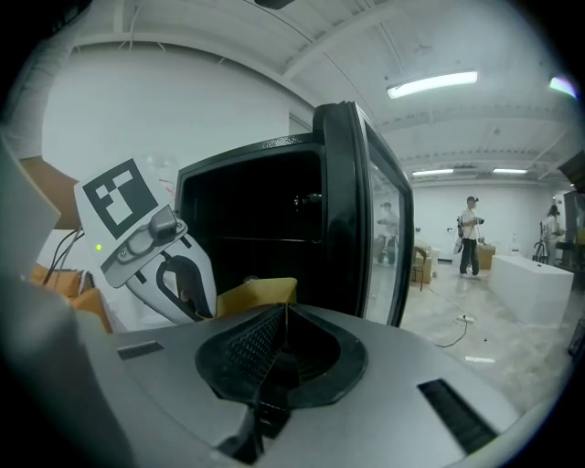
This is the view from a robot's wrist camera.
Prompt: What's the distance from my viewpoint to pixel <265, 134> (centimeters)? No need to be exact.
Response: 118 cm

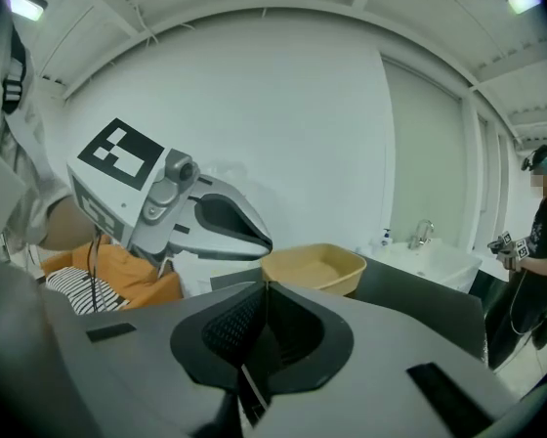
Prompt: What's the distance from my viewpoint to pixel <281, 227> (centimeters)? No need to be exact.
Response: 91 cm

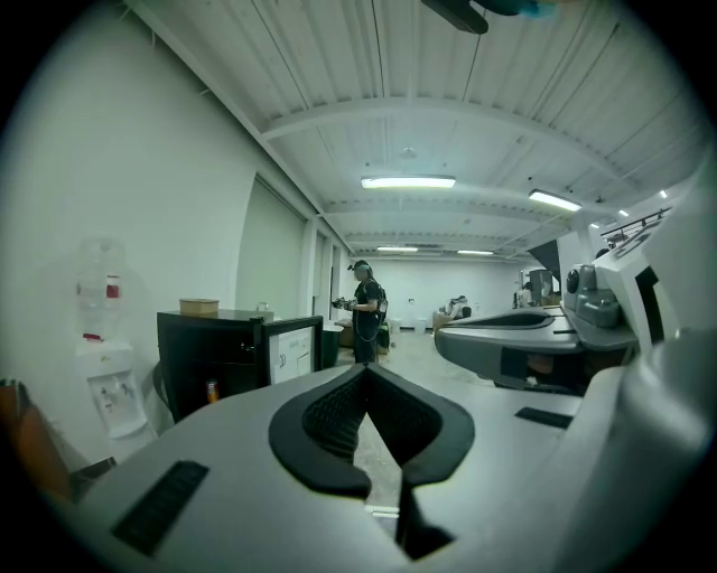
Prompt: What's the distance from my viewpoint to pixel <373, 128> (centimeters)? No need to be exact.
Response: 139 cm

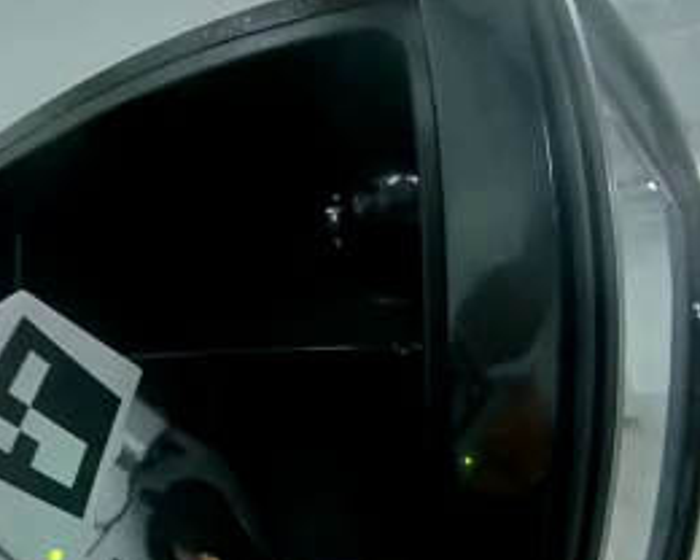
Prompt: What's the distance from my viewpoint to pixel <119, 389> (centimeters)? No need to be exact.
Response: 14 cm

